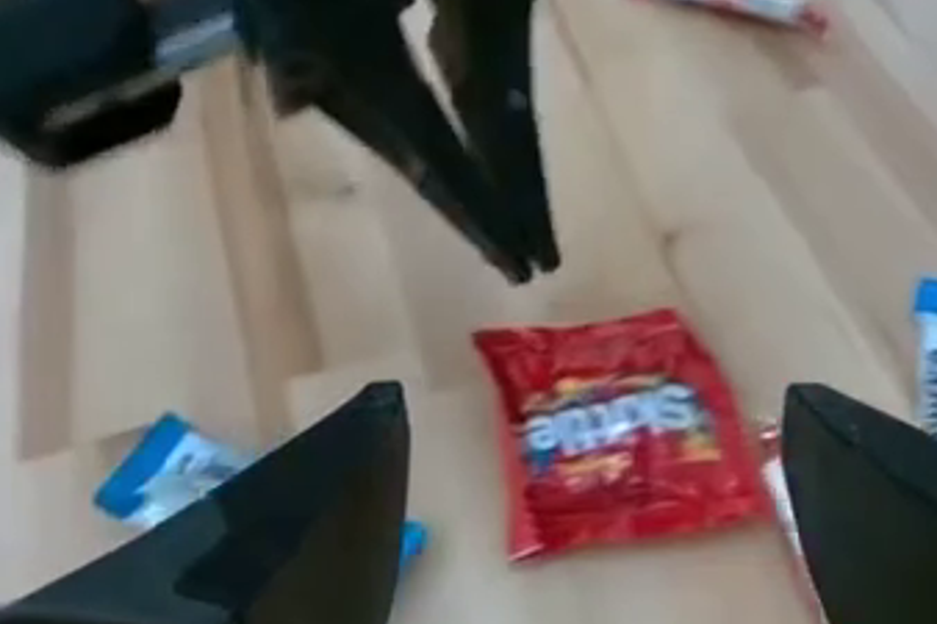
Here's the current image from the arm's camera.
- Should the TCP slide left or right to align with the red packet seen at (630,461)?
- Right
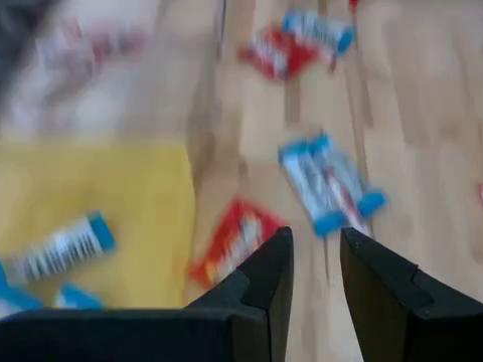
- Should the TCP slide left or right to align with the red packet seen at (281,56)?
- Left
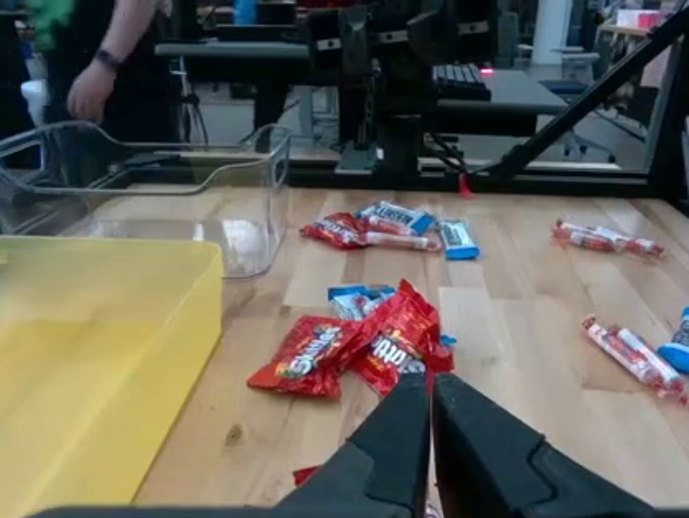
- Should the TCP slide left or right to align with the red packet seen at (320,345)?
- Left
